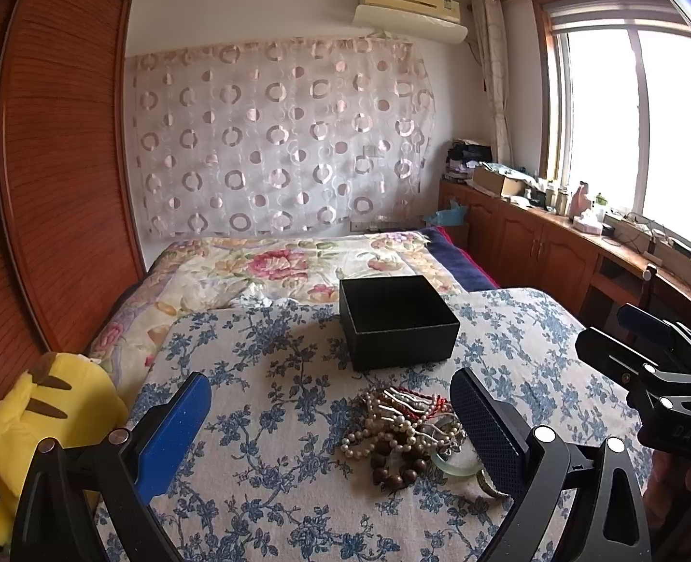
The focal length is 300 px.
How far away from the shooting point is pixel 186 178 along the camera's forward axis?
182.2 cm

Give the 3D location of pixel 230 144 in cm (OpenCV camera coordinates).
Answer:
(-79.0, -95.5, 180.4)

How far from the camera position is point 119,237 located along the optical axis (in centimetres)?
95.6

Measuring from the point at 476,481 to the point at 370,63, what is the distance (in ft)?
7.649

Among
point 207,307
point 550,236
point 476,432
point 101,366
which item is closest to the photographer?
point 476,432

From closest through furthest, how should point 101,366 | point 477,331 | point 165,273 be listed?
point 477,331
point 101,366
point 165,273

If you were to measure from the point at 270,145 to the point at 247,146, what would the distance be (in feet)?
0.525

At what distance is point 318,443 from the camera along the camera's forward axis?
9.69 inches

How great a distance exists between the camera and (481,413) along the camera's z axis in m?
0.082

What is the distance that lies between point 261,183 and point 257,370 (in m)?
1.904

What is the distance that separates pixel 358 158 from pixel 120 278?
1734mm

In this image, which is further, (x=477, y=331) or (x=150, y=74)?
(x=150, y=74)

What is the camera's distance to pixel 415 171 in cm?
216.7

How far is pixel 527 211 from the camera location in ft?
4.633

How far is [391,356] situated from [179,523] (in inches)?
11.01

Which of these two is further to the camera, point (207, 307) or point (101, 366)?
point (207, 307)

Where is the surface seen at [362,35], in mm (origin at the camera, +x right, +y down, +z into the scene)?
(156, -1807, 1634)

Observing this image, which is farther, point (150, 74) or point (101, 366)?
point (150, 74)

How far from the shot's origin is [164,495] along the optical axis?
0.172m

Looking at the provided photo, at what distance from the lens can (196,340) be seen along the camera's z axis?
372 mm

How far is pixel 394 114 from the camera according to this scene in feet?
6.361

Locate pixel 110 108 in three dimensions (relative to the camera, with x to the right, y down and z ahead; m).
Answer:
(-0.930, -0.714, 0.760)

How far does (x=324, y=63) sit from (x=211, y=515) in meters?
2.295
